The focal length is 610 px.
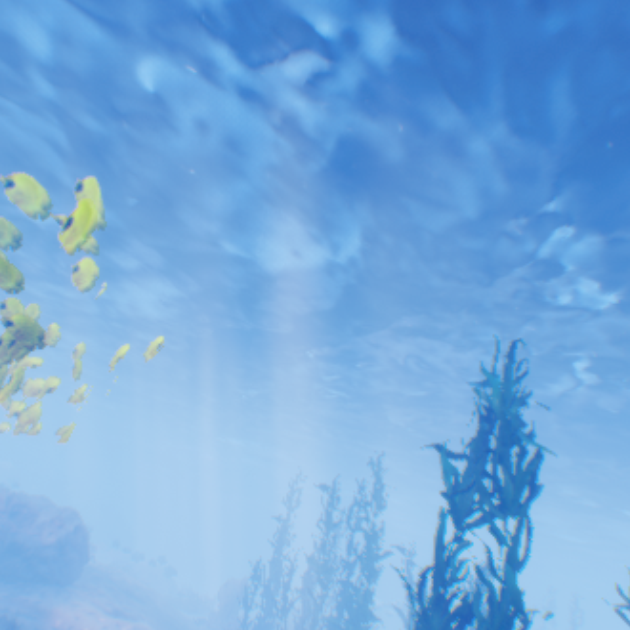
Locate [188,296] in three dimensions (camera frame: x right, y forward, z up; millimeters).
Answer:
(-5365, 24657, 743)

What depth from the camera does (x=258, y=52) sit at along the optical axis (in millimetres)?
12100

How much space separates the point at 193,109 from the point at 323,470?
44.4 metres

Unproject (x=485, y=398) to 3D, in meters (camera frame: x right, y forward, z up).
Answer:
(2.55, 10.02, -1.30)

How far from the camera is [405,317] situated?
21804 millimetres

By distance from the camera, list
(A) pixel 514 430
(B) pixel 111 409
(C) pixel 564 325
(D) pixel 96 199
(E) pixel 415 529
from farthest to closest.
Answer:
(E) pixel 415 529
(B) pixel 111 409
(C) pixel 564 325
(A) pixel 514 430
(D) pixel 96 199

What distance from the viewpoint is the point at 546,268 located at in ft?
56.1

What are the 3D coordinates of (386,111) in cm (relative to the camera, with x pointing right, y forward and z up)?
(135, 1297, 417)

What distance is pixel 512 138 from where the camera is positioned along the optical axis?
13024mm

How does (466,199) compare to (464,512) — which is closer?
(464,512)

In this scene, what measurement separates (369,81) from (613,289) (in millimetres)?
9218

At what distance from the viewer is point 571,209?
48.2 feet

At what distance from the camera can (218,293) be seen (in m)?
23.6

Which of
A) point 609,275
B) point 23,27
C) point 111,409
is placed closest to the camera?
point 23,27

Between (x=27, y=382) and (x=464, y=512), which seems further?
(x=27, y=382)

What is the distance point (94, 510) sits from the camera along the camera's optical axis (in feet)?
180

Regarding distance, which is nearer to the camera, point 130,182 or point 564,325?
point 130,182

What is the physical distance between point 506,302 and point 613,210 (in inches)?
205

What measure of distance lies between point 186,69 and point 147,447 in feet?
216

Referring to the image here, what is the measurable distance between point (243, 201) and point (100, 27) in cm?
617

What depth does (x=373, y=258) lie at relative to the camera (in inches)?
731

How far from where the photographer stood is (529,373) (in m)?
23.8

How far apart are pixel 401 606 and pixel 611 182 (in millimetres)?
34595
